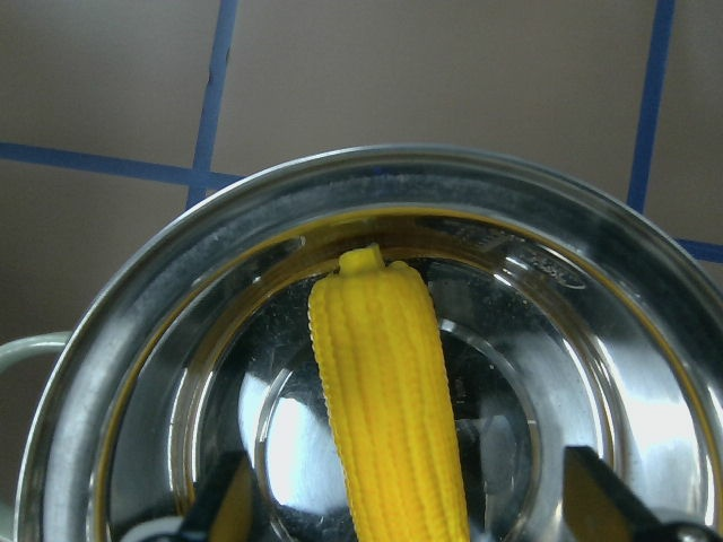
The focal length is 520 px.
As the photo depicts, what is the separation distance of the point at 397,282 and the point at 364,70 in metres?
0.145

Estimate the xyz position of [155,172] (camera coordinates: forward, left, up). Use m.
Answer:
(0.292, 0.115, 0.056)

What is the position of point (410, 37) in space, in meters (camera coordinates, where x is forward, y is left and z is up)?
(0.291, -0.026, 0.131)

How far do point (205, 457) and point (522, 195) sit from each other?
0.576 feet

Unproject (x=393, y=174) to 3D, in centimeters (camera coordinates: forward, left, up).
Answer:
(17.3, -1.0, 3.3)

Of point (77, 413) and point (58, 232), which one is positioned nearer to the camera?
point (77, 413)

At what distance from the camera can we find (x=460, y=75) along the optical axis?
290 millimetres

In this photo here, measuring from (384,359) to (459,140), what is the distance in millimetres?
145

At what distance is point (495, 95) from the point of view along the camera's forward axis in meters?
0.289

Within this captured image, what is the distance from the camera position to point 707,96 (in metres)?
0.287

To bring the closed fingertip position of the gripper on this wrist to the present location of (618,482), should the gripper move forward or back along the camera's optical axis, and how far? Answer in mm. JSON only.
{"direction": "back", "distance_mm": 38}

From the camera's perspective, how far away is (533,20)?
11.39 inches

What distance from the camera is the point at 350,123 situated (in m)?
0.290

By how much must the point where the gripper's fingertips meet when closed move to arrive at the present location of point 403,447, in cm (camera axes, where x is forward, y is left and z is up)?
(3.9, -0.3, -0.9)

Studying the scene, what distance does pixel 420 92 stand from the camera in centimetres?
29.0

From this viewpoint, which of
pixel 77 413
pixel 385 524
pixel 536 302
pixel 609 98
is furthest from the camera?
pixel 609 98

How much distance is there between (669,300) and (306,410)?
0.163 metres

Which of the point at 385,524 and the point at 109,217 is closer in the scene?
the point at 385,524

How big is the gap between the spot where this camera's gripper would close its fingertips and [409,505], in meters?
0.050

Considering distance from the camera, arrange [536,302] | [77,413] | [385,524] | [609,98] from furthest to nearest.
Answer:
[609,98], [536,302], [385,524], [77,413]

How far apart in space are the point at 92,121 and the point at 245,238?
17.5cm

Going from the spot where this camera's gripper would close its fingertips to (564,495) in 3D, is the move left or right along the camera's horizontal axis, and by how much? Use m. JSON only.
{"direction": "right", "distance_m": 0.044}

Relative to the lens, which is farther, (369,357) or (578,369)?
(578,369)

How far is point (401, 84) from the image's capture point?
0.290 meters

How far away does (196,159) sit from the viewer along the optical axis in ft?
0.956

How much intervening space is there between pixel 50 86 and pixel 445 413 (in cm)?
27.8

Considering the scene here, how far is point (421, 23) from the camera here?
0.291 metres
